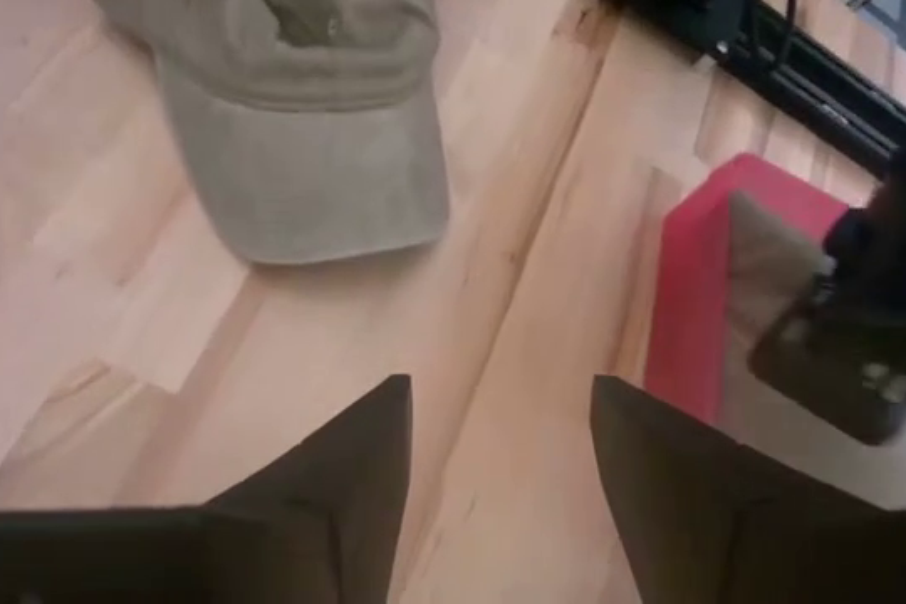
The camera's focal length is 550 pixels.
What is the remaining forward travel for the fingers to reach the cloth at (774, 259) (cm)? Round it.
18 cm forward.
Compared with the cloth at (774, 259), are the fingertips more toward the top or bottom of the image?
The fingertips are nearer the bottom of the image than the cloth at (774, 259).
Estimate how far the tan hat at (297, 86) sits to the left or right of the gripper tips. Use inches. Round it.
I'd say 4 in to the left.
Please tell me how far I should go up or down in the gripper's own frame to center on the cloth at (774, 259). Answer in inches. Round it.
The gripper's vertical error to the cloth at (774, 259), expressed in its own frame, is 1 in down.
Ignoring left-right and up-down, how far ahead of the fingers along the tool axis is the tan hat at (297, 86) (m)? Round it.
0.19 m ahead.
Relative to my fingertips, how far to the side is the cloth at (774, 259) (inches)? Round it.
For the cloth at (774, 259): 6 in to the right.
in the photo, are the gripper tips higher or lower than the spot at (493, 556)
The gripper tips are higher in the photo.
